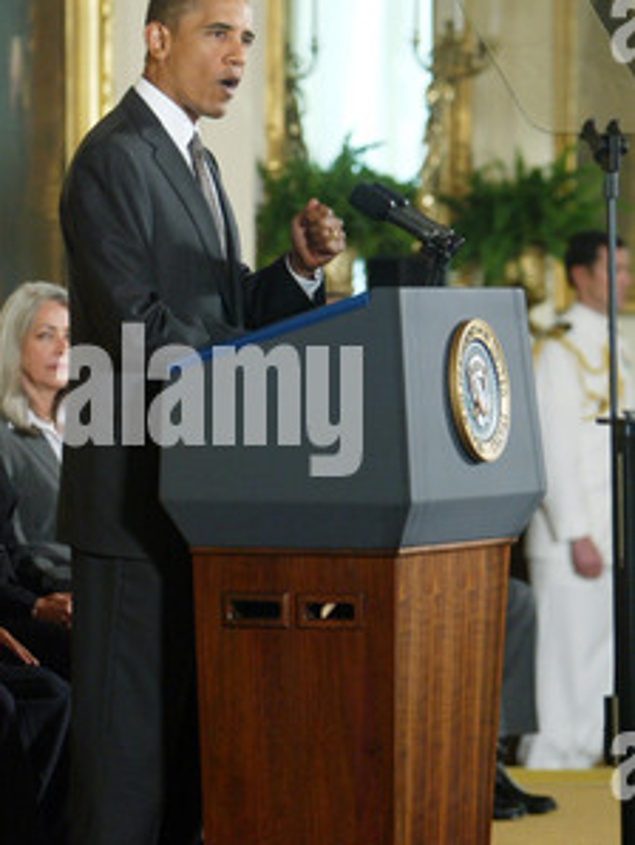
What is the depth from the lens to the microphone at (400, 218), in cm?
748.8
